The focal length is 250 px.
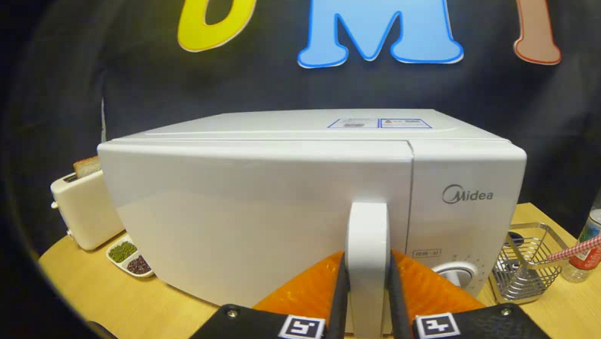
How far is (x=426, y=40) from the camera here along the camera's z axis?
375mm

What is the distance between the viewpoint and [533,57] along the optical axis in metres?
0.29

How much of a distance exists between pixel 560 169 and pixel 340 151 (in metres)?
0.58

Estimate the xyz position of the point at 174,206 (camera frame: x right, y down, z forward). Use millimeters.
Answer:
(-104, 34, 181)

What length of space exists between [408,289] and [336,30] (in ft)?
1.71

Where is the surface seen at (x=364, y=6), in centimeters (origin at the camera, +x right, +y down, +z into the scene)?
(10.5, -38.2, 39.5)

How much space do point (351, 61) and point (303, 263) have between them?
0.44 metres

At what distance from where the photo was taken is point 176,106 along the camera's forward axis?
622mm

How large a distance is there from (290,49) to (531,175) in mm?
628

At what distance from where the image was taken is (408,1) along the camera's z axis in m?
0.36

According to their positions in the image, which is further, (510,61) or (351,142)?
(510,61)

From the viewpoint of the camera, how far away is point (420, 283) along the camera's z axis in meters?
0.09

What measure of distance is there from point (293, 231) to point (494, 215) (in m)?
0.12

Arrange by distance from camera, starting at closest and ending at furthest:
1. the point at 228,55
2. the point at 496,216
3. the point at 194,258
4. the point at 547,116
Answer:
the point at 496,216 < the point at 194,258 < the point at 547,116 < the point at 228,55

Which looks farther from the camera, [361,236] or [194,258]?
[194,258]

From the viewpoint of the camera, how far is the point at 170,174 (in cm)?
16.9

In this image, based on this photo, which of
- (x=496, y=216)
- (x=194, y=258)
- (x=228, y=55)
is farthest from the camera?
(x=228, y=55)

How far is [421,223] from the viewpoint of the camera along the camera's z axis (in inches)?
4.99

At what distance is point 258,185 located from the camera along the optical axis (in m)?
0.15

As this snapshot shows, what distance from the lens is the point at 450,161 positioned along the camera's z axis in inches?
4.29

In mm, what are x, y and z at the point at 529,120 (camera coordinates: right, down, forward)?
(458, -112, 338)

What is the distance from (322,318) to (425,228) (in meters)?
0.09

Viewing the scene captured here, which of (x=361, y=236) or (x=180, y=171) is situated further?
(x=180, y=171)
